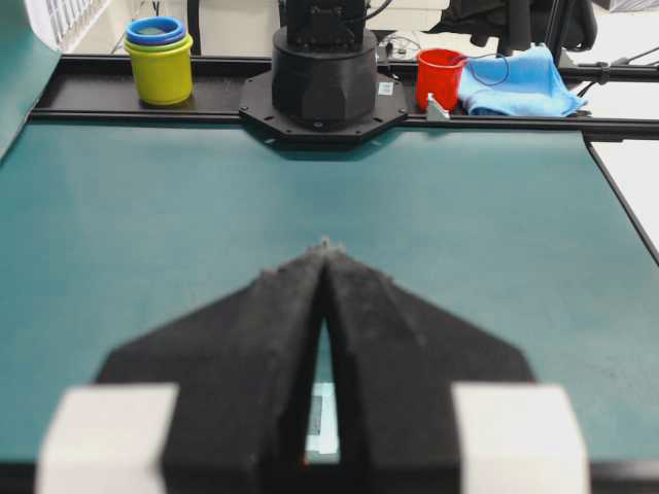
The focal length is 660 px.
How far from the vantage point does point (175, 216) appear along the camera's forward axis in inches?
25.94

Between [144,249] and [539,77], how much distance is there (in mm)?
591

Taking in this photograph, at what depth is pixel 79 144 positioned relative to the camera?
77.1cm

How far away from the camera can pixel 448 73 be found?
2.677 ft

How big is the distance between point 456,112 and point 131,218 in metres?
0.443

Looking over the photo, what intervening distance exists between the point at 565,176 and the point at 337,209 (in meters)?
0.268

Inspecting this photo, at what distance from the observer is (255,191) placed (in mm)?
696

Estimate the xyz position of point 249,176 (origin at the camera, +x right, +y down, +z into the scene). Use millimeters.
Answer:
(-75, -72, 720)

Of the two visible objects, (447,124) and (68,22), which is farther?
(68,22)

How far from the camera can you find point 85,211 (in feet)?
2.178

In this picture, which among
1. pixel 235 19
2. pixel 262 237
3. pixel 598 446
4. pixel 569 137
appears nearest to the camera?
pixel 598 446

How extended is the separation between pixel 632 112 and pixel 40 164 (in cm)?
75.2

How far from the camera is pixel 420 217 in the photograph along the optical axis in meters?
0.664

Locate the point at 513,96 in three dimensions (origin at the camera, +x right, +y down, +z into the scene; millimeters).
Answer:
(256, -191, 857)

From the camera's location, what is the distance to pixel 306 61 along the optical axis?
714mm

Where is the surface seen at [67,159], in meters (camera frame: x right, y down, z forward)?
(-0.287, -0.095, 0.747)

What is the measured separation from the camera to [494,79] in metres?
0.909

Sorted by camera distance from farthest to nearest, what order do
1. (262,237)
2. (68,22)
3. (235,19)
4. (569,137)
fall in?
(235,19)
(68,22)
(569,137)
(262,237)

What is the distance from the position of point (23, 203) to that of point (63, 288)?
152 mm

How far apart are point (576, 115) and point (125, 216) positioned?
0.578 meters

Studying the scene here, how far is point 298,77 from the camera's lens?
73.2 centimetres

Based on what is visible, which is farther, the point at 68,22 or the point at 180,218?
the point at 68,22

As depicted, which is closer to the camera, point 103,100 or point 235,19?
point 103,100
